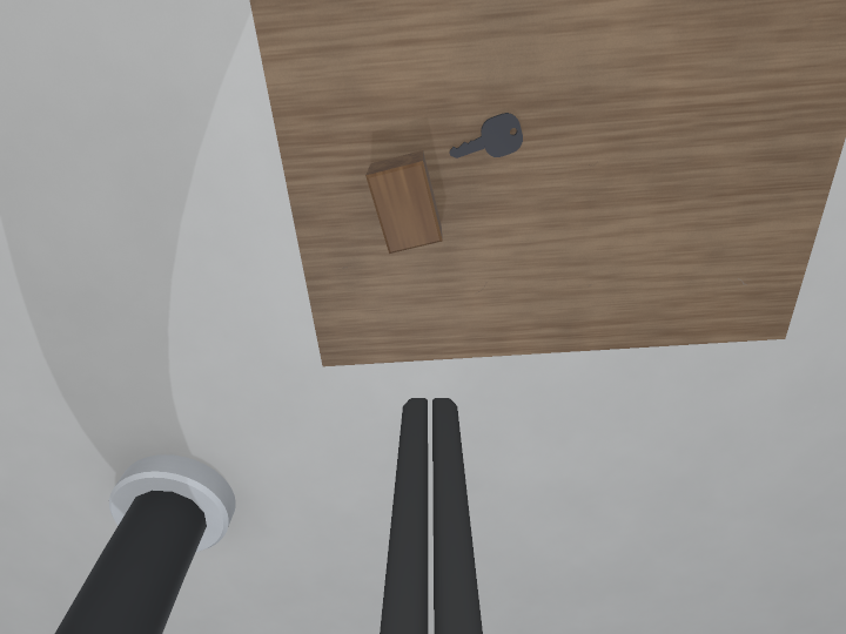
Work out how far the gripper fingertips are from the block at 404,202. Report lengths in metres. From the fingertips, the distance to the block at 404,202 comes to 0.171 metres.
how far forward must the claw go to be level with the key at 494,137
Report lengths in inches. In the gripper's forward direction, the gap from the tips to the key at 494,137 measures 7.5 inches.
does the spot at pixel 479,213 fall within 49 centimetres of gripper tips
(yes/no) Yes.
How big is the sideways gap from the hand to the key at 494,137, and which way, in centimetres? The side-to-side move that centers the gripper on the key at 494,137 is 3.6 centimetres right.
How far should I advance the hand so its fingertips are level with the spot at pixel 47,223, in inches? Along where the gripper points, the separation between its tips and the spot at pixel 47,223 is 6.9 inches.
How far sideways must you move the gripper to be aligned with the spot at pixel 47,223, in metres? The side-to-side move that centers the gripper on the spot at pixel 47,223 is 0.225 metres left.
